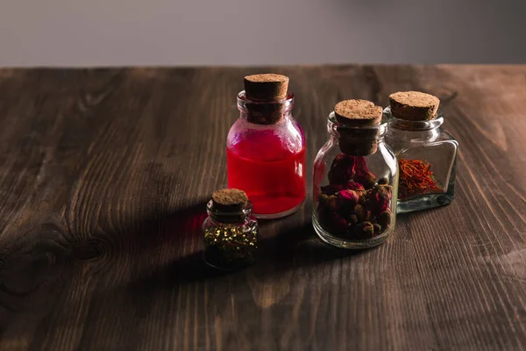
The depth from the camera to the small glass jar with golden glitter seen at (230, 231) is nineteen inches.
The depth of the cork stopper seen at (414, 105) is twenty inches.
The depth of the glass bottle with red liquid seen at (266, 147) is twenty-one inches.
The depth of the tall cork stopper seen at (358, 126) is nineteen inches.
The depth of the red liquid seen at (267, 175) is twenty-one inches.
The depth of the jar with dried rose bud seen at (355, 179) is twenty inches.
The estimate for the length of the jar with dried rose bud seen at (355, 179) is three inches.
